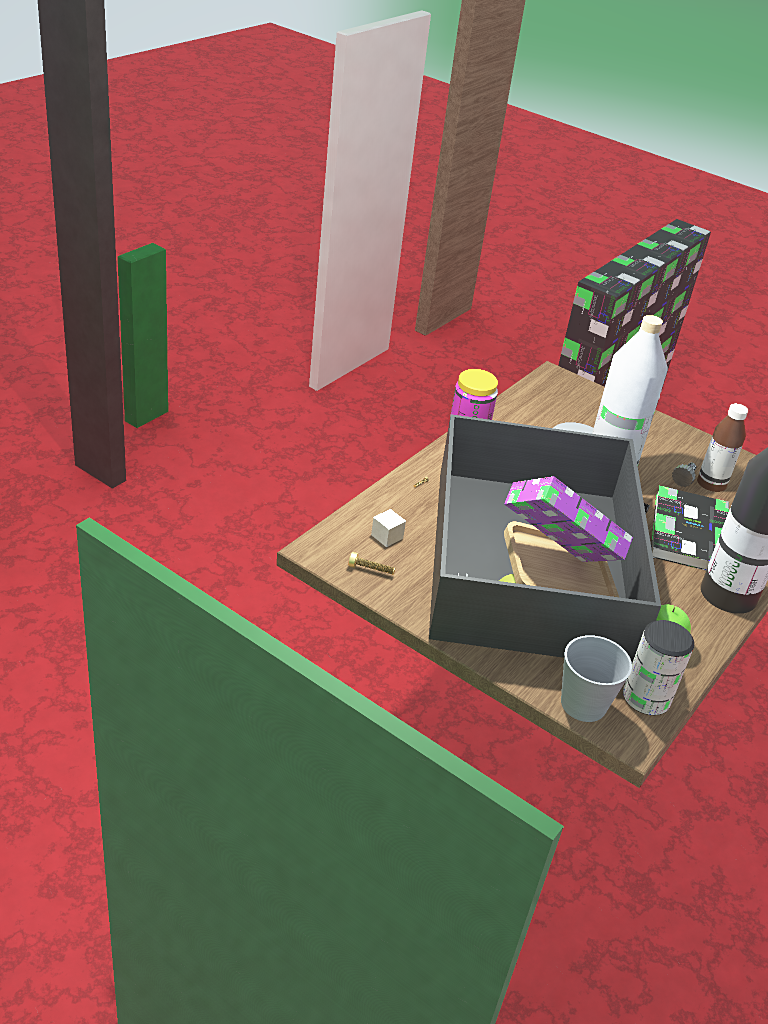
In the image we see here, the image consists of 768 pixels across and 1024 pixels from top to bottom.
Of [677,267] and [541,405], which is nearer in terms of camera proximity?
[541,405]

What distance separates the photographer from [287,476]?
333.7cm

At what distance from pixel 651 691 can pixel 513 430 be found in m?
0.523

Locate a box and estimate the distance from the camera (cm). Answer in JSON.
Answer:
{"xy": [568, 520], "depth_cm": 153.2}

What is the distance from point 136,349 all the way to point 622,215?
2833 mm

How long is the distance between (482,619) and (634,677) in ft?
0.714

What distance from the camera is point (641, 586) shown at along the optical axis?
1.583 meters

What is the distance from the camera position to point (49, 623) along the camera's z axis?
2757mm

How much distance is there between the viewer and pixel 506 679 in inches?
59.64

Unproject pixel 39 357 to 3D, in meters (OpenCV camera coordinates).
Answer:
(-1.155, -0.518, 3.702)

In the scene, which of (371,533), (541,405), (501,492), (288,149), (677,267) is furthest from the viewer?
(288,149)

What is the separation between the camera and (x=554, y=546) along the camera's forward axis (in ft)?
5.411

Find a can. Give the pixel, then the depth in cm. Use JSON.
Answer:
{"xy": [658, 667], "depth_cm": 143.3}

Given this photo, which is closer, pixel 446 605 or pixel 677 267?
pixel 446 605

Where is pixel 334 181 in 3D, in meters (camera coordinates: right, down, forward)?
(-0.146, -0.978, 3.268)

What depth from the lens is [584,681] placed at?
4.633 feet

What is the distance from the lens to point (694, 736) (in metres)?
2.696

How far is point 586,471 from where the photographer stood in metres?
1.839

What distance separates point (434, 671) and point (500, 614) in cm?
128.0
